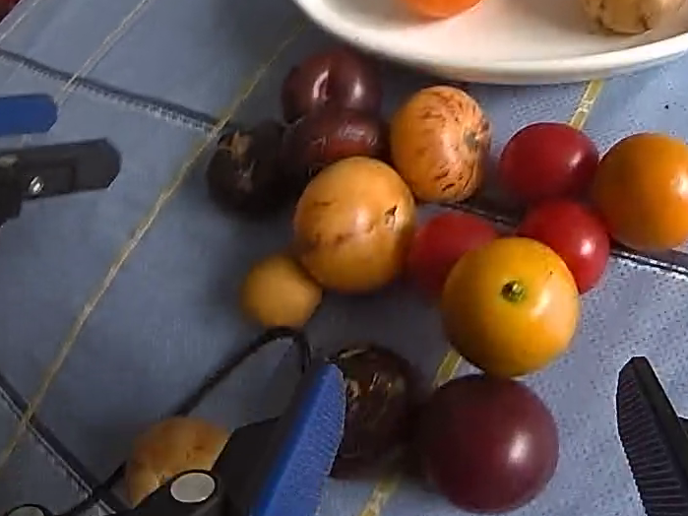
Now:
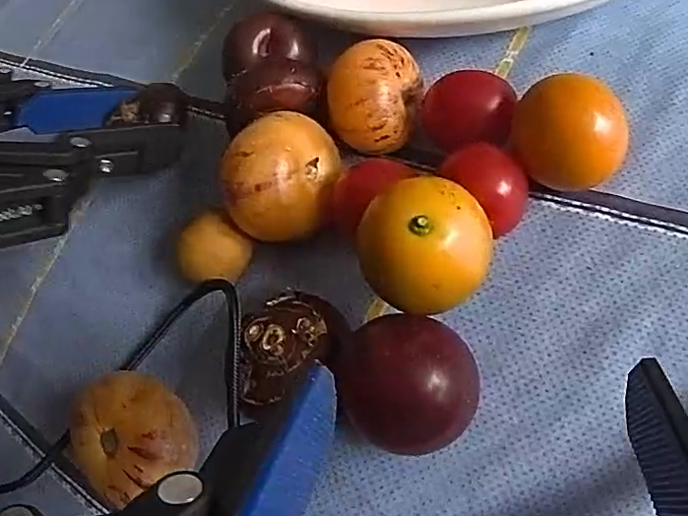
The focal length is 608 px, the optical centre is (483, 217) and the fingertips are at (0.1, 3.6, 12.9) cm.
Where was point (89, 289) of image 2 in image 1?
[144, 324]
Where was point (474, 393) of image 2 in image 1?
[553, 455]
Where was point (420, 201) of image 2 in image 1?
[512, 265]
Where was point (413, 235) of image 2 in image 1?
[506, 301]
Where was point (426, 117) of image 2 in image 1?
[505, 171]
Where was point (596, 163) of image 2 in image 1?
[679, 225]
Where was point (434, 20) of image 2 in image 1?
[509, 68]
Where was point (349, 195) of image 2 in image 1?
[429, 249]
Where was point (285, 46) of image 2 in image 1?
[352, 86]
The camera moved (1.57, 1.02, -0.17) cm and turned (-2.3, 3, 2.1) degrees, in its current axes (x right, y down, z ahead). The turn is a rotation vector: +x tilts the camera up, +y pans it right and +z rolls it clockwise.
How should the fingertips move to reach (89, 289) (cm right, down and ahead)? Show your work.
Match in image 1: (144, 324)
Lens distortion: too large to triangulate
Depth by eye ≈ 21.4 cm
Right of the camera ≈ -16.5 cm
Down from the camera ≈ 3.0 cm
From the fingertips = (right, down, depth) - fingertips = (-16.5, 3.0, 21.4) - (0.1, 3.6, 12.9) = (-16.6, -0.6, 8.5) cm
Would the fingertips close on that exact spot? no
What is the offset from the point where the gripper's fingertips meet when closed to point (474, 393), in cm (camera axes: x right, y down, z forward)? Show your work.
Match in image 1: (553, 455)
Lens distortion: too large to triangulate
Depth by eye ≈ 15.9 cm
Right of the camera = (x - centre x) * depth / focal length = (474 - 483) * 15.9 / 608 = -0.2 cm
Down from the camera = (y - centre y) * depth / focal length = (393 - 217) * 15.9 / 608 = 4.6 cm
From the fingertips = (right, down, depth) - fingertips = (-0.2, 4.6, 15.9) - (0.1, 3.6, 12.9) = (-0.3, 1.0, 3.0) cm
Would the fingertips close on that exact spot? no
